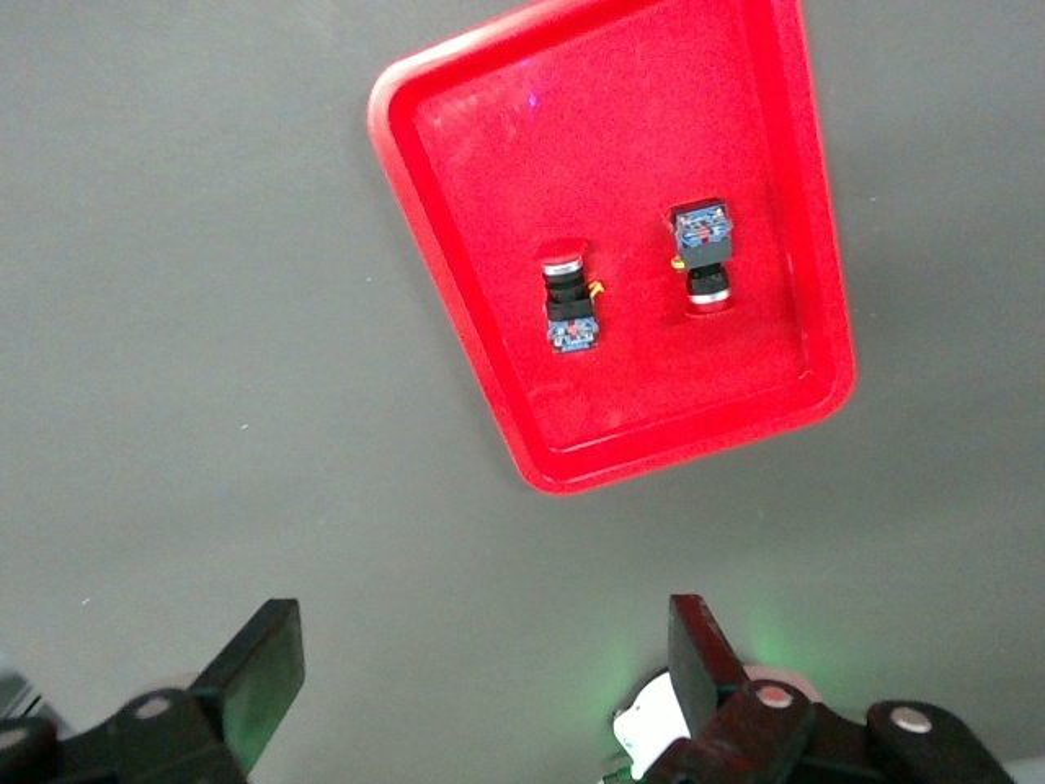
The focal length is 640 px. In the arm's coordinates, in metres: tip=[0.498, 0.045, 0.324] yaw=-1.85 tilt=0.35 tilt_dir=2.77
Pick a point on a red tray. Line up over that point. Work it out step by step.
Red tray: pixel (572, 118)
Going straight down, the gripper lands at: (525, 293)
Error right in the image ≈ 0.033 m
Error up in the image ≈ 0.119 m
Image right, in the arm's axes = (cos(yaw), sin(yaw)) = (cos(-1.85), sin(-1.85)) = (-0.276, -0.961)
Image up, in the arm's axes = (-sin(yaw), cos(yaw)) = (0.961, -0.276)
Move = error right × image right + error up × image up = 0.033 × (-0.276, -0.961) + 0.119 × (0.961, -0.276) = (0.105, -0.065) m
Goal = tip + move = (0.498, 0.045) + (0.105, -0.065) = (0.603, -0.020) m
Distance to move = √(0.105² + (-0.065)²) = 0.123 m
Lined up before moving (within 0.02 m)? 0.123 ≥ 0.02, so no
